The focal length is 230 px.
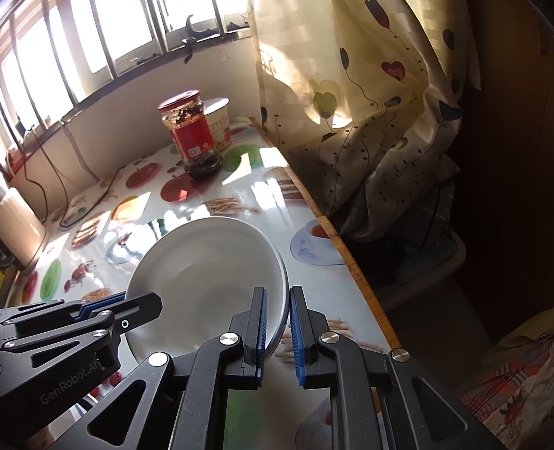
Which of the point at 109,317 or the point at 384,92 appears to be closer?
the point at 109,317

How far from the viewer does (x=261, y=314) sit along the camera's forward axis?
94 millimetres

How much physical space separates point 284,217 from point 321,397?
18.1 cm

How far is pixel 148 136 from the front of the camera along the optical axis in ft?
1.595

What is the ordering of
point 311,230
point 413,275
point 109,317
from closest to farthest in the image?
1. point 109,317
2. point 311,230
3. point 413,275

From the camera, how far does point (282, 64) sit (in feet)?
1.164

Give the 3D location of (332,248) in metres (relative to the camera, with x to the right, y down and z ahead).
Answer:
(0.053, 0.022, 0.214)

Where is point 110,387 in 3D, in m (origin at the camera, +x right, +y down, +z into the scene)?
(-0.167, 0.161, 0.139)

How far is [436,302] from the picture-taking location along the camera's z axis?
2.098 feet

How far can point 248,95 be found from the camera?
493mm

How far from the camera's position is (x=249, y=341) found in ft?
0.245

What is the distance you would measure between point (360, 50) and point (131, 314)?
0.514m

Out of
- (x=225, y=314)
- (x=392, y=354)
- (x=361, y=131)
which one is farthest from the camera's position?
(x=361, y=131)

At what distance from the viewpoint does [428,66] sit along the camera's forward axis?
21.5 centimetres

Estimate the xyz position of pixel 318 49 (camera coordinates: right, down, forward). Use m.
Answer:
(0.067, -0.284, 0.286)

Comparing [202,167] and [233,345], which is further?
[202,167]

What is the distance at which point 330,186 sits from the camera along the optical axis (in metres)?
0.443

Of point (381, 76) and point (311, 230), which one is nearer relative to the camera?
point (311, 230)

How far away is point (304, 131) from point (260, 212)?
0.798ft

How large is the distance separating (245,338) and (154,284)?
102 millimetres

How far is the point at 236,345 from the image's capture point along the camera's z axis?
2.80 inches

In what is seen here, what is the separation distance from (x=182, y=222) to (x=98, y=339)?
0.231 meters

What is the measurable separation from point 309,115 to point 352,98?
86 mm
